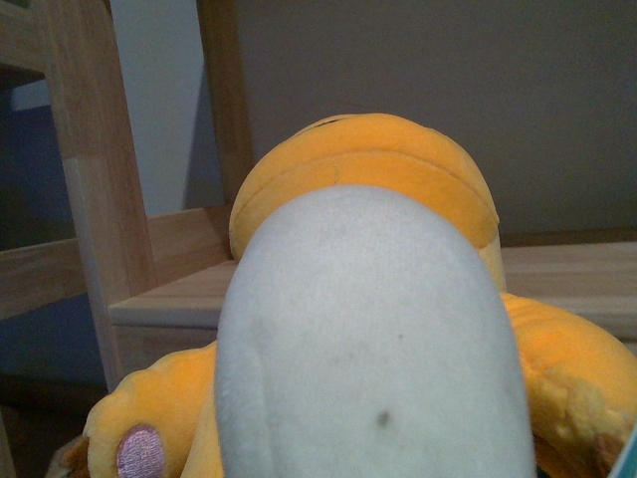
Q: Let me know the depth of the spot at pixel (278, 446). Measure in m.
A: 0.076
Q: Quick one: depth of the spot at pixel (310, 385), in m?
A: 0.076
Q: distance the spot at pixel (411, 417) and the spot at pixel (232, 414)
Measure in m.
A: 0.038
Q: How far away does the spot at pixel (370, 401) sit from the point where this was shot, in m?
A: 0.072
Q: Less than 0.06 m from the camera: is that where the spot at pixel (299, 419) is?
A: no
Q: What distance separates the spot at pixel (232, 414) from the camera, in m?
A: 0.085
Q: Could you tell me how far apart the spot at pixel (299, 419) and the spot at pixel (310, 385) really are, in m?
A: 0.007
